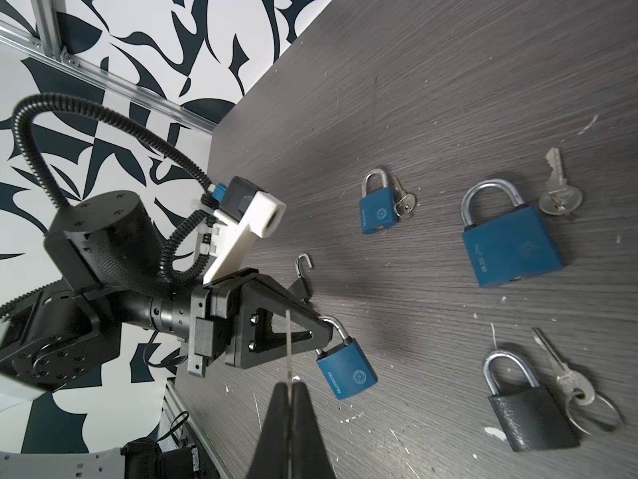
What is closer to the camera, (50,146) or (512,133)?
(512,133)

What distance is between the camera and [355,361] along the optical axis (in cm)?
21.5

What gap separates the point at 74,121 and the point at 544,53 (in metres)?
0.903

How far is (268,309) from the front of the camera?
0.213 m

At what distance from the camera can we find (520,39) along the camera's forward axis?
0.225 meters

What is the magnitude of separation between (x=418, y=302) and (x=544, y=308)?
0.081m

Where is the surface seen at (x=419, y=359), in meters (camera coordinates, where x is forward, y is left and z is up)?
(0.231, -0.081, -0.094)

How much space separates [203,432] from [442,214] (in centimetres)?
55.8

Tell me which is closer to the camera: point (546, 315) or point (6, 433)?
point (546, 315)

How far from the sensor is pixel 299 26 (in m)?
0.521

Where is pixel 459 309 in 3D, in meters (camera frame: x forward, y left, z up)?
(0.217, -0.105, -0.051)

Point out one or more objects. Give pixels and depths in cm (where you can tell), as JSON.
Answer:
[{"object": "thin silver key", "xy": [288, 352]}, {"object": "small blue padlock", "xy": [347, 371], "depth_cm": 21.5}, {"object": "larger blue padlock", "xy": [510, 244], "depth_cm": 18.8}, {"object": "black padlock", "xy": [531, 410], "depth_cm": 16.8}]

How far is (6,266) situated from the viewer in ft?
1.714

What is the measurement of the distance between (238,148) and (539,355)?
0.612 meters

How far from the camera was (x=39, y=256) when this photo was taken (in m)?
0.561

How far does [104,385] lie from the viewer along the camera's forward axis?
0.631m

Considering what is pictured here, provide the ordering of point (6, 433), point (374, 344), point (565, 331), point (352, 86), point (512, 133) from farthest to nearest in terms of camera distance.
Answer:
point (6, 433), point (352, 86), point (374, 344), point (512, 133), point (565, 331)

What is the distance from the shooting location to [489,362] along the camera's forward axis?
192mm
